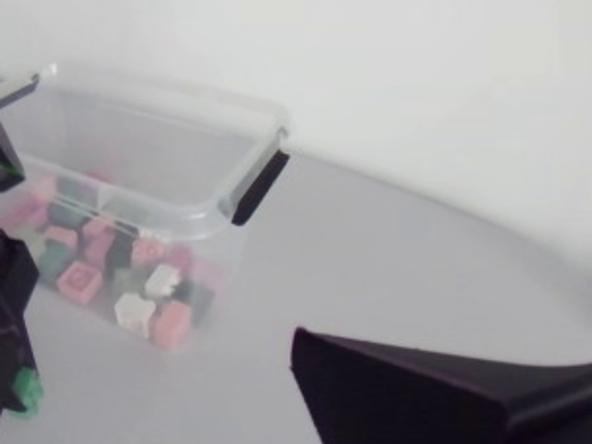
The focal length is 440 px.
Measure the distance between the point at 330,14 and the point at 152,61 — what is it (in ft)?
1.022

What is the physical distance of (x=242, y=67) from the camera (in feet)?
2.128

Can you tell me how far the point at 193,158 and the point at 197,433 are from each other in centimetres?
25.6

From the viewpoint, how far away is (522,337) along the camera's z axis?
1.535 feet

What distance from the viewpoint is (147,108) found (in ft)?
1.345

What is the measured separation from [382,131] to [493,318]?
306mm

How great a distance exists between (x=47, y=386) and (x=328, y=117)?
0.521 m

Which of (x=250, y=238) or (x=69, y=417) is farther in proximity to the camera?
(x=250, y=238)

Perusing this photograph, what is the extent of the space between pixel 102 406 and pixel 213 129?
265mm

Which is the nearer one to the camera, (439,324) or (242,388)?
(242,388)

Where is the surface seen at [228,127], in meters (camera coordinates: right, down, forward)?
(-0.060, -0.087, 0.398)

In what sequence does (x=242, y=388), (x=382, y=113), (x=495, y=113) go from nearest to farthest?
(x=242, y=388), (x=495, y=113), (x=382, y=113)

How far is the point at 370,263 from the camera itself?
516 mm

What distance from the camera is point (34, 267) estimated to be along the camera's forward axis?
0.219 m

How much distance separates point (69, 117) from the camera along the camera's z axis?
436mm

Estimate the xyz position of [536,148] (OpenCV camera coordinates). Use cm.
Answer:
(35.9, -10.1, 57.3)

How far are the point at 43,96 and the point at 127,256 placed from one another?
24.9 centimetres

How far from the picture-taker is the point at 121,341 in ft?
1.189

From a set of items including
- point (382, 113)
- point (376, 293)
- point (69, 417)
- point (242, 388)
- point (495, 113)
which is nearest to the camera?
point (69, 417)

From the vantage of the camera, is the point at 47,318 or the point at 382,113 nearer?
the point at 47,318

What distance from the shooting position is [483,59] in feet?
1.762

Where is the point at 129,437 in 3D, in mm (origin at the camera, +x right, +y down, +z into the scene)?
(-118, 168, 295)

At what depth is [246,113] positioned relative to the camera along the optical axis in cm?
38.6
